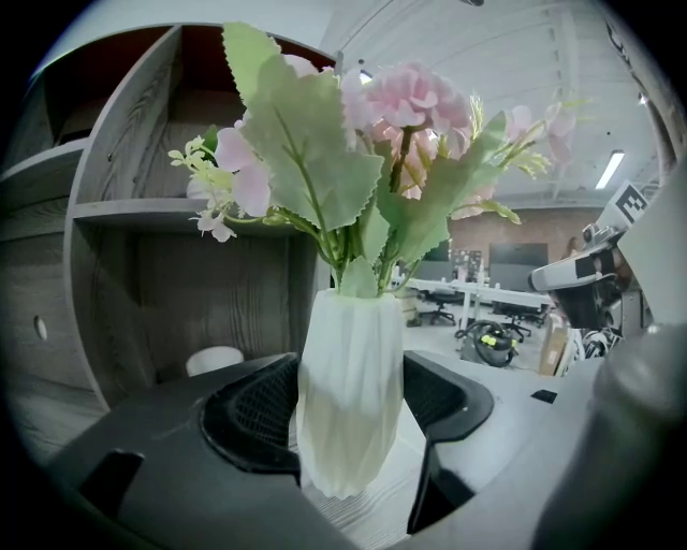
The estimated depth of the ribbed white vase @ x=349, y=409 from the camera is 2.5 inches.
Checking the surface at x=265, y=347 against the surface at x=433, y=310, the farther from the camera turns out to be the surface at x=433, y=310.
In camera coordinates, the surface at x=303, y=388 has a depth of 2.8 inches.
